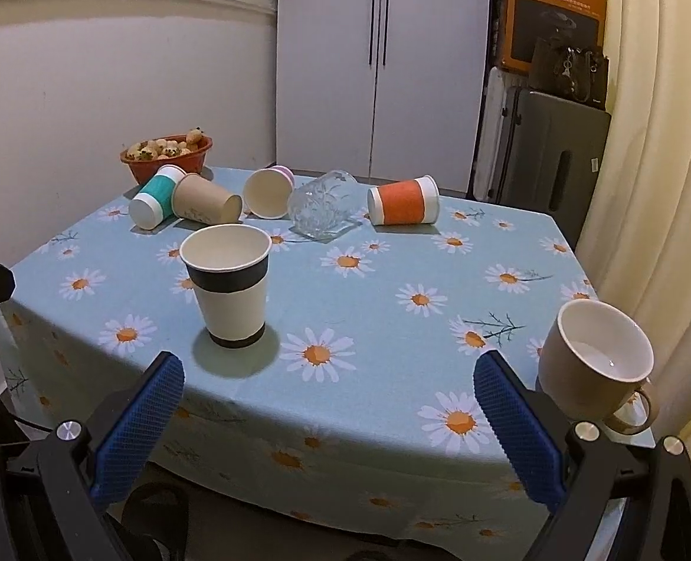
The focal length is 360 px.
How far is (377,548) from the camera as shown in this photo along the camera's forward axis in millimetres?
490

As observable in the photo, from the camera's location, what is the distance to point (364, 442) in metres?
0.244

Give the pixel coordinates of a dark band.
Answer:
(230, 283)

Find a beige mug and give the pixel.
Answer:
(592,359)

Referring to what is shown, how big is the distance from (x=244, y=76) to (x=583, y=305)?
1.548m

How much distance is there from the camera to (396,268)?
1.408 ft

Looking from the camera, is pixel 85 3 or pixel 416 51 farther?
pixel 416 51

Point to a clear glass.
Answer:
[321,205]

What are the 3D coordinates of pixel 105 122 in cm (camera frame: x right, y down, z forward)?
(-62.7, -40.6, 73.1)

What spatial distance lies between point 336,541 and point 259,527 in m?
0.131

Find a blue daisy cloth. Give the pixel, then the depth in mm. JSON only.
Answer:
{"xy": [389, 271], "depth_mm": 423}

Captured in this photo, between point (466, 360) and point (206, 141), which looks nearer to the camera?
point (466, 360)

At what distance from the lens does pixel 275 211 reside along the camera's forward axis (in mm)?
516

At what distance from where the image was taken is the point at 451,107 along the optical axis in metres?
1.482

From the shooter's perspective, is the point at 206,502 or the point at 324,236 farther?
the point at 206,502

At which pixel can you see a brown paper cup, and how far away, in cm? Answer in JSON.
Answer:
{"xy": [207, 200], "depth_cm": 45.8}

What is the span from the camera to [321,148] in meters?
1.734

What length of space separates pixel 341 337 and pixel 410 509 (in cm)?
18.1

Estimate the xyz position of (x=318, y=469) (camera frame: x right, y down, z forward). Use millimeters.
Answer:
(-21, 161, 279)

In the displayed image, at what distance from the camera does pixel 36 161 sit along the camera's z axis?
0.552 meters

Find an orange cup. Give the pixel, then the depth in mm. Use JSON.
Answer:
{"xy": [404, 200], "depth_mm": 486}

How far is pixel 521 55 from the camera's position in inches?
41.77

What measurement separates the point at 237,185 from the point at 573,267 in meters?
0.575
